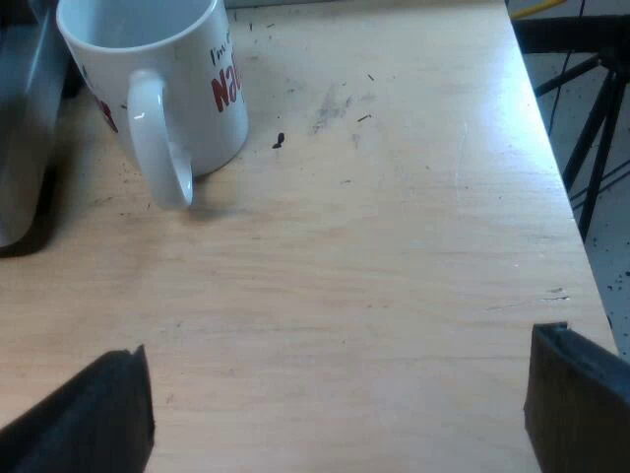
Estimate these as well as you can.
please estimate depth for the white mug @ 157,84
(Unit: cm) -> 28.9 centimetres
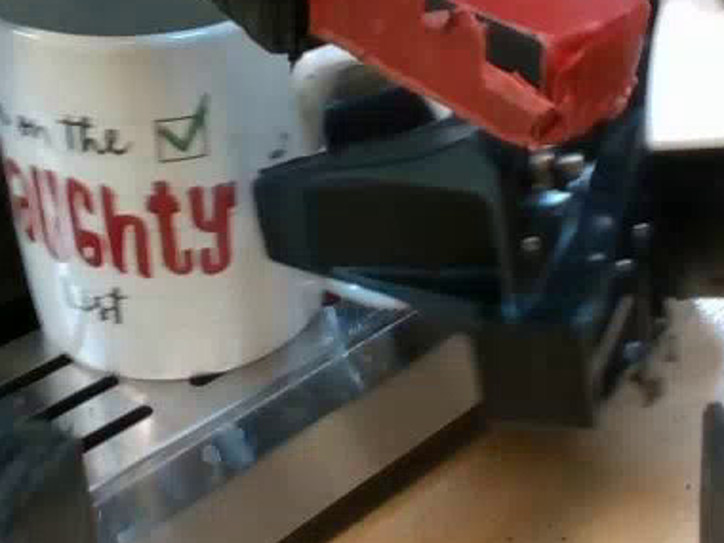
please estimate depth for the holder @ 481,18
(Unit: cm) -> 14.2 centimetres
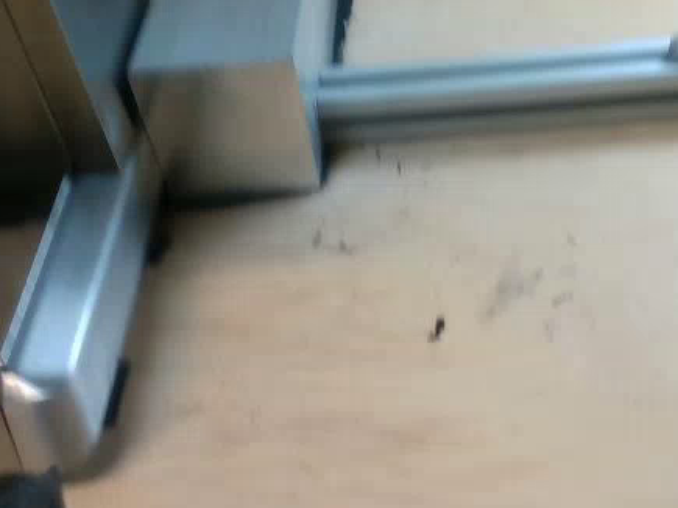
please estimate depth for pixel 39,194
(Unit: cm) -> 42.4 centimetres
